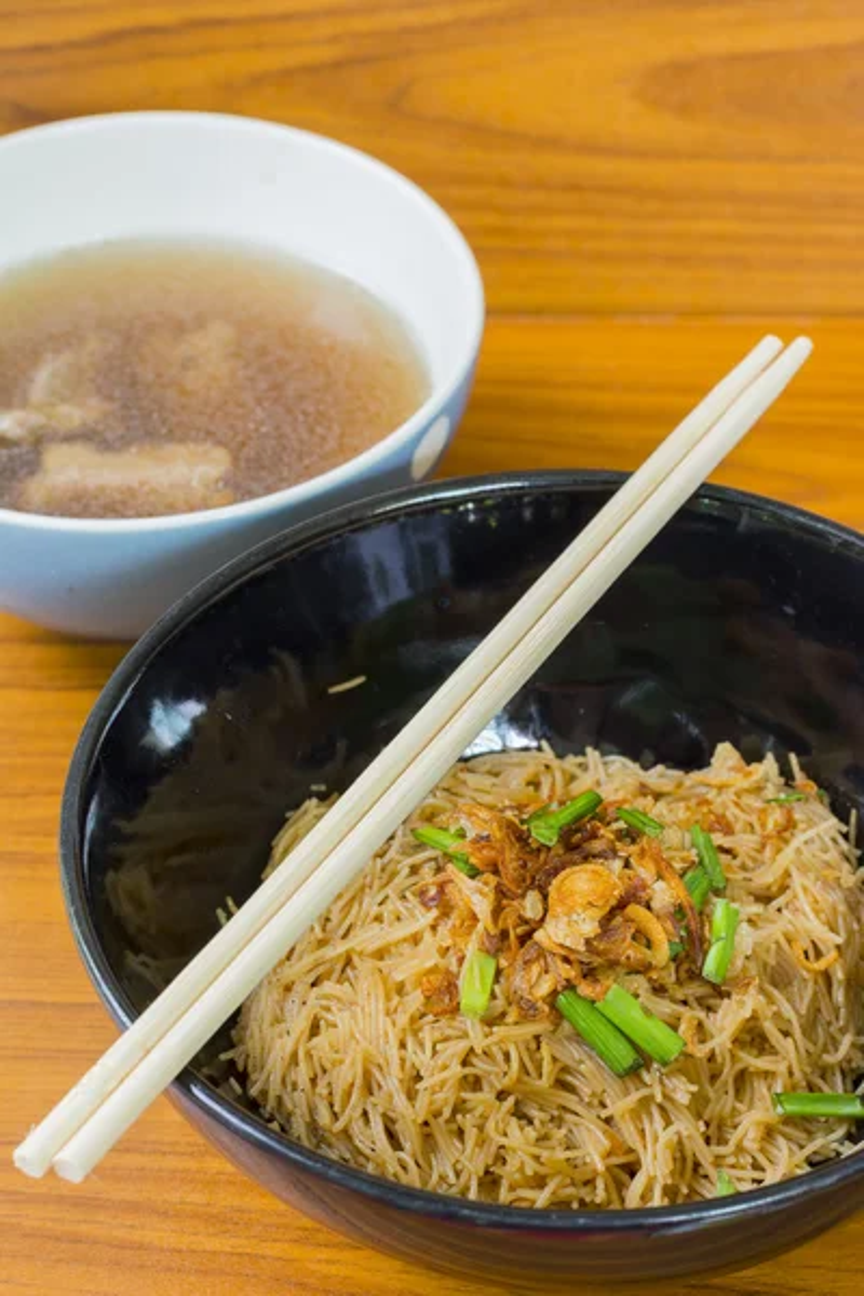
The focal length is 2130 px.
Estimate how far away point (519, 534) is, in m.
0.454
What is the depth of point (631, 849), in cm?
40.3
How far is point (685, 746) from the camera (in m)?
0.468
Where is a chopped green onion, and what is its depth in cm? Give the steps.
Pixel: (720, 942)
Edge pixels: (713, 981), (726, 901)
Span in pixels = sqrt((726 - 713)^2 + (981 - 901)^2) = 81 px
Real span ≈ 1.5 cm
Depth = focal length * real span / span in pixels = 2130 * 1.5 / 81 = 39.4 cm
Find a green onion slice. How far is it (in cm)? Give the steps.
Pixel: (640, 1027)
Edge pixels: (605, 994), (675, 1057)
Span in pixels = sqrt((675 - 605)^2 + (1057 - 994)^2) = 94 px
Real span ≈ 1.7 cm
Depth = focal length * real span / span in pixels = 2130 * 1.7 / 94 = 38.5 cm
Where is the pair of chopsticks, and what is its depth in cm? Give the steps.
Pixel: (398, 778)
Edge pixels: (35, 1173), (800, 338)
Span in pixels = sqrt((800 - 35)^2 + (1173 - 338)^2) = 1132 px
Real span ≈ 20.5 cm
Depth = focal length * real span / span in pixels = 2130 * 20.5 / 1132 = 38.6 cm
